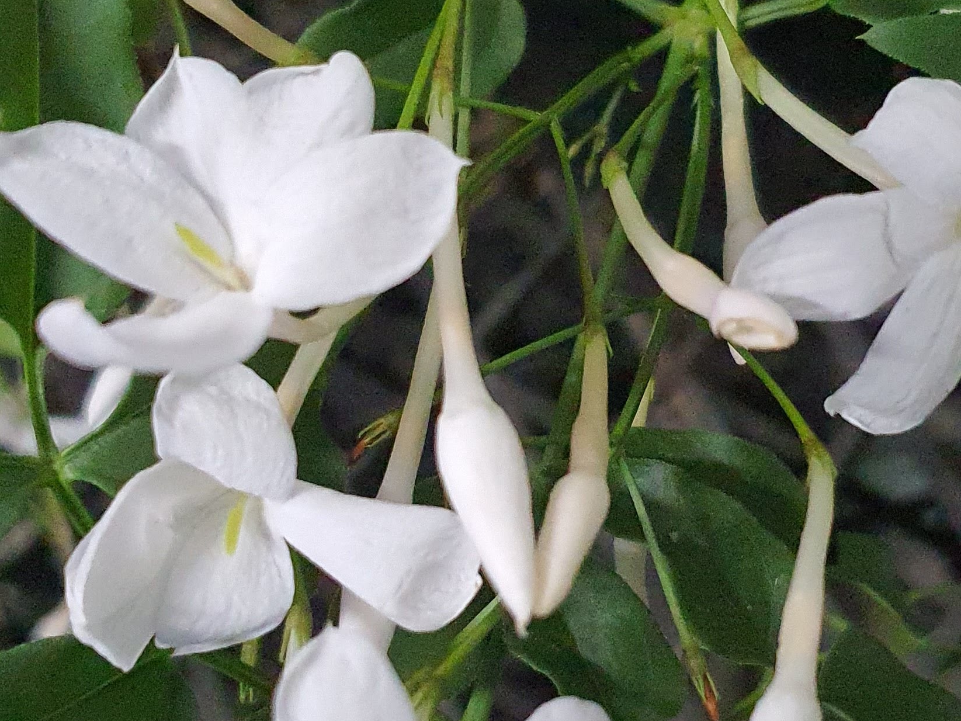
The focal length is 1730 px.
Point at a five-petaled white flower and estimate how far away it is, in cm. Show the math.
Position in the image: (227, 205)
Edges: (48, 234), (458, 167)
Apparent span = sqrt((458 - 48)**2 + (234 - 167)**2) = 415 px
True span ~ 2.2 cm
Depth = focal length * true span / apparent span = 1730 * 2.2 / 415 = 9.2 cm
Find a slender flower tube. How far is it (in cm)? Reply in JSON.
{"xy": [787, 693], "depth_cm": 10.3}
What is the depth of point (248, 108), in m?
0.095
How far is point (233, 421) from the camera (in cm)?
9.2
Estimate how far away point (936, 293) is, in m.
0.103
